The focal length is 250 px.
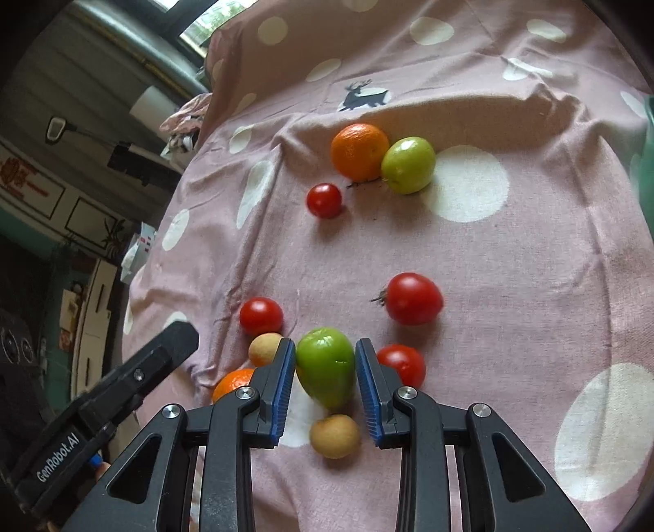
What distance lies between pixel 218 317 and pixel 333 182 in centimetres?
14.0

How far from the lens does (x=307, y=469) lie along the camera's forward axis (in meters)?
0.112

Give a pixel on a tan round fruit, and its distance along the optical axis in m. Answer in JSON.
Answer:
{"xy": [335, 436], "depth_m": 0.105}

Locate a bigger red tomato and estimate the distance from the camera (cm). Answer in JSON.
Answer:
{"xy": [413, 298], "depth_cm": 11.6}

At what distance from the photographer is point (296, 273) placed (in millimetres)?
185

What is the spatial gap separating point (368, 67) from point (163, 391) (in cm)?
47.6

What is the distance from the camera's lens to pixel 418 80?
19.8cm

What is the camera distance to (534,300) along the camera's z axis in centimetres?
9.7

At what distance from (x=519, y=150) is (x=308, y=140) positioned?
0.578 feet

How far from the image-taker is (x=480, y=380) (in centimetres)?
10.0

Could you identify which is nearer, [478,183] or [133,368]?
[133,368]

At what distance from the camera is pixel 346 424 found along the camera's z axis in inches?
4.33

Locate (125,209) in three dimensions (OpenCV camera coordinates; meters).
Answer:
(-1.617, -0.577, 1.494)

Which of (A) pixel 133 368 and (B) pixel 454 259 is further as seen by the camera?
(B) pixel 454 259

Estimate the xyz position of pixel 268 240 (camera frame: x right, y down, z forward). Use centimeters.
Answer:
(-4.6, -3.2, 19.4)

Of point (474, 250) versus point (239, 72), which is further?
point (239, 72)

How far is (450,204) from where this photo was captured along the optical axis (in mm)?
144

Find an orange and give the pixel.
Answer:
[232, 382]

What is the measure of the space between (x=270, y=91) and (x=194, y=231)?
314 millimetres

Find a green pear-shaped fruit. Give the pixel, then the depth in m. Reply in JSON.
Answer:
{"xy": [327, 370], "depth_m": 0.110}

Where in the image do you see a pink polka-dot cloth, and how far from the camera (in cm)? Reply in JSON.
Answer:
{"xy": [510, 254], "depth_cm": 11.3}

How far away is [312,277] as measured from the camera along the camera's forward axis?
0.577 feet
